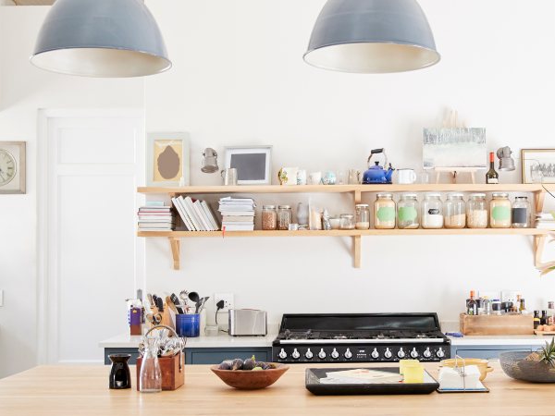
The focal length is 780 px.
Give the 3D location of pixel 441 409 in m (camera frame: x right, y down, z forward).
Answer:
(0.53, 0.64, 2.48)

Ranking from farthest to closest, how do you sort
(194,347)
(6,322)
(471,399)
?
(6,322) → (194,347) → (471,399)

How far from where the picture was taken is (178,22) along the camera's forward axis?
552 cm

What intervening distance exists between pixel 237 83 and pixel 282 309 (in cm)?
161

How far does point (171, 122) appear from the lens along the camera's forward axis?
5466 millimetres

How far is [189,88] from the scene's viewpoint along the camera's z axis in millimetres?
5486

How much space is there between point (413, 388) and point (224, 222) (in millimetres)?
2649

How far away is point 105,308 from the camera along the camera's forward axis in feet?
20.7

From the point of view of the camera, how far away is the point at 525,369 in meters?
2.86

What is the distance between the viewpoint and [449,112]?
5.39 meters

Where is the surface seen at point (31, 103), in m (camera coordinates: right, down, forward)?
(-1.97, -0.84, 6.27)

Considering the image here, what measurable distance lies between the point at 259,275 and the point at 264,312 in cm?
39

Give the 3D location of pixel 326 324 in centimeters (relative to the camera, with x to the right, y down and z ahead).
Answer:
(34, 79, 527)

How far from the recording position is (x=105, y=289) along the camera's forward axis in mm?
6326

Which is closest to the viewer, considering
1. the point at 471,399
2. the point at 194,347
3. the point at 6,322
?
the point at 471,399

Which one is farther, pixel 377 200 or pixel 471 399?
pixel 377 200

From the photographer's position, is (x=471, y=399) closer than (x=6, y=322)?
Yes

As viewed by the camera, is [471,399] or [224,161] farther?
[224,161]

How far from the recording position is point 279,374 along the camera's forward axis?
281cm

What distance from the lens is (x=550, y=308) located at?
17.1 ft

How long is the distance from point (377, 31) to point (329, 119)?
2.88m

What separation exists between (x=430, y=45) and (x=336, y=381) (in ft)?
4.02

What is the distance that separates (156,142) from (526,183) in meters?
2.55
